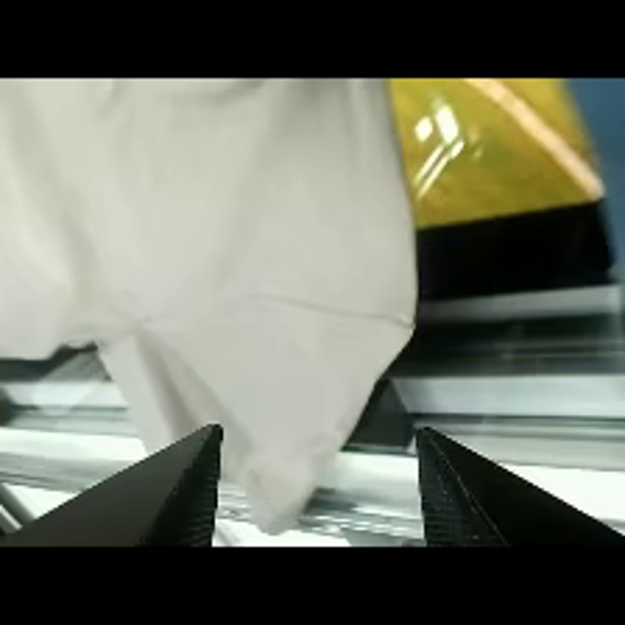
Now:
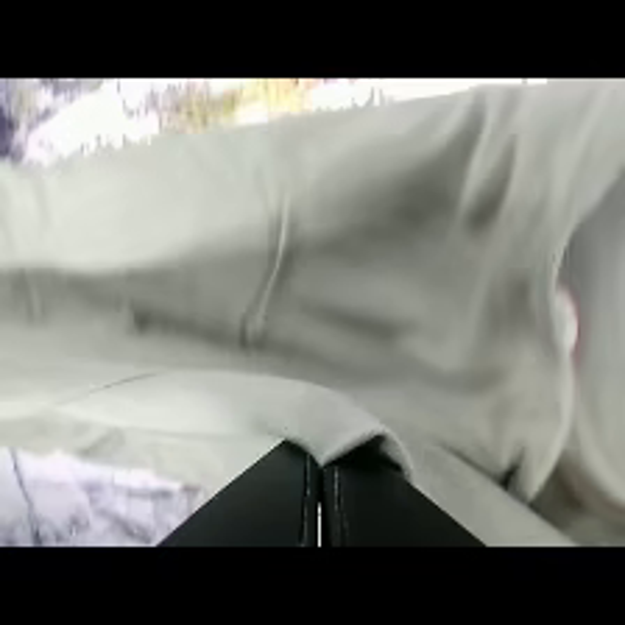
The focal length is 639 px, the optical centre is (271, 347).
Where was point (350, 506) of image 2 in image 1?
on the gripper
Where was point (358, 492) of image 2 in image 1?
on the gripper
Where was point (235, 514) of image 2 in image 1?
on the gripper
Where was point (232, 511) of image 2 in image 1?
on the gripper
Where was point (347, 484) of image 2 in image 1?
on the gripper
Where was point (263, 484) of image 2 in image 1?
on the gripper
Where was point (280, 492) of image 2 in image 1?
on the gripper
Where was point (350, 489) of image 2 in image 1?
on the gripper
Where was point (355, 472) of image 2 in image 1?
on the gripper
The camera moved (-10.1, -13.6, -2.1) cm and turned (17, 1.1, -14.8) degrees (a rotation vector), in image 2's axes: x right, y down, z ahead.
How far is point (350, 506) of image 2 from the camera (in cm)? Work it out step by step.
Match in image 1: it moves with the camera, so can't triangulate
Depth by eye ≈ 12.0 cm
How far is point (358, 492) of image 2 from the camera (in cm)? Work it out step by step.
Match in image 1: it moves with the camera, so can't triangulate
Depth by eye ≈ 12.1 cm
